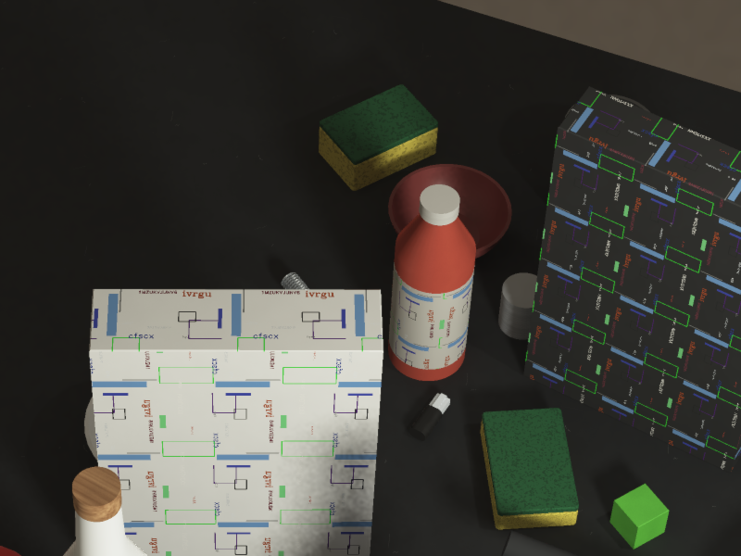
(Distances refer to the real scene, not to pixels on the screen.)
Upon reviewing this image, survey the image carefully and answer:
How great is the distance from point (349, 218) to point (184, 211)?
139 millimetres

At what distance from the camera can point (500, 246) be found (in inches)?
80.98

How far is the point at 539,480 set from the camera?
6.139ft

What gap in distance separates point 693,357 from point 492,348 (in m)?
0.20

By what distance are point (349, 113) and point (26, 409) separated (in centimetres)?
38.9

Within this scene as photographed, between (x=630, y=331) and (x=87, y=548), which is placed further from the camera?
(x=630, y=331)

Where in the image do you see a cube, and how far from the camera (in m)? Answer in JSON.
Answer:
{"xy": [639, 516], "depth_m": 1.847}

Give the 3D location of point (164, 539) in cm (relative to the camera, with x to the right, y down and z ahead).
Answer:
(-14.9, 19.0, 177.8)

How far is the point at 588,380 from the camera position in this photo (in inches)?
75.90

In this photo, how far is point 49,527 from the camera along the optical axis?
6.090 feet

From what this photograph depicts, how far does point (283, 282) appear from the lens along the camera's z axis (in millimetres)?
2003

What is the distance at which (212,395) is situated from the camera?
1.65 m

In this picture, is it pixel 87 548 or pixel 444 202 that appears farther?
pixel 444 202

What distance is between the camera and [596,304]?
6.103ft

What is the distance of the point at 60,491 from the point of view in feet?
6.16

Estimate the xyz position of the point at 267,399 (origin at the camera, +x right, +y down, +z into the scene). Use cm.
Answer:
(-7.0, 8.2, 165.5)

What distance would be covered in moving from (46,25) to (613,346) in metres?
0.64
